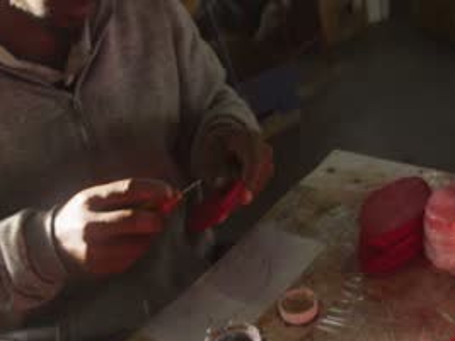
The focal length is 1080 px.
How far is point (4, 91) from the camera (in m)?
1.159
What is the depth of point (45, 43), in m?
1.180
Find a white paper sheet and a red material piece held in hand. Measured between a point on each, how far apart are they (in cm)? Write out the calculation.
White paper sheet: pixel (236, 287), depth: about 122.2 cm
Red material piece held in hand: pixel (215, 208), depth: about 126.9 cm
Difference across the image: about 9.4 cm
Depth difference = 126.9 - 122.2 = 4.7 cm
Total distance = sqrt(difference across the image^2 + depth difference^2) = sqrt(9.4^2 + 4.7^2) = 10.5 cm
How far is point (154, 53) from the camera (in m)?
1.275
